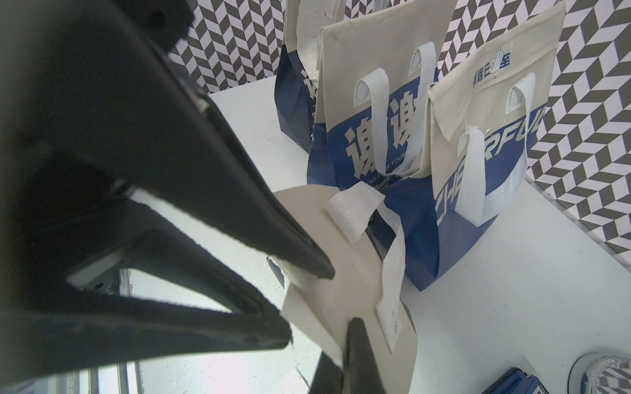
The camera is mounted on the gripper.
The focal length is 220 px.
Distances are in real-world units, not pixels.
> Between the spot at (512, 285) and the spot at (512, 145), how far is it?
Roughly 23.8 cm.
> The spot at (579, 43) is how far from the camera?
Roughly 32.3 cm.
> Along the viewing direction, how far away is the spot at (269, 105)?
Roughly 53.5 cm.
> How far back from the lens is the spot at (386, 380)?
Roughly 10.4 cm.
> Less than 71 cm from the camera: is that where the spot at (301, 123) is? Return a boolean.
True
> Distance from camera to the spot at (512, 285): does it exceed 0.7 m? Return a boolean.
False
